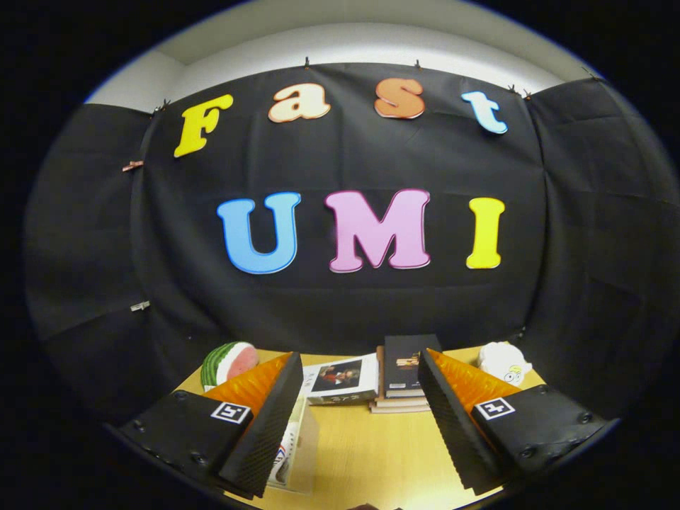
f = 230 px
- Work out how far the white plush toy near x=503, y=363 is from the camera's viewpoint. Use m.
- approximately 0.455 m
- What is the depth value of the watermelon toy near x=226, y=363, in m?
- approximately 0.575 m
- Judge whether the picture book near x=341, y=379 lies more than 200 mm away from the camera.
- yes
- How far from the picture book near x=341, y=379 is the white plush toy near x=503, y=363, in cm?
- approximately 45.4 cm
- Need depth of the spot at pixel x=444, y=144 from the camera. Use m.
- approximately 0.741 m
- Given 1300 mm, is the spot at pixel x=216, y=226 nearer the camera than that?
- yes
